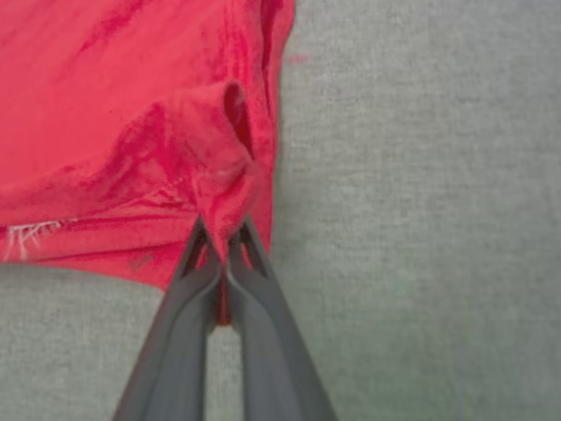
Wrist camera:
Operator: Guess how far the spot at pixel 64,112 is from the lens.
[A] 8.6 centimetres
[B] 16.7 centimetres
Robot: B
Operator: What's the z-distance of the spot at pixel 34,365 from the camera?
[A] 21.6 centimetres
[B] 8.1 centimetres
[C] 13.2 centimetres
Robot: C
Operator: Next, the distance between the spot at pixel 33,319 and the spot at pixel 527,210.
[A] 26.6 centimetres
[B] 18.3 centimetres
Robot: B
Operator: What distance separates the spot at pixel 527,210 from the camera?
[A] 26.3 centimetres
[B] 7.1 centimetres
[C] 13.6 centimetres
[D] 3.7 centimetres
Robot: C
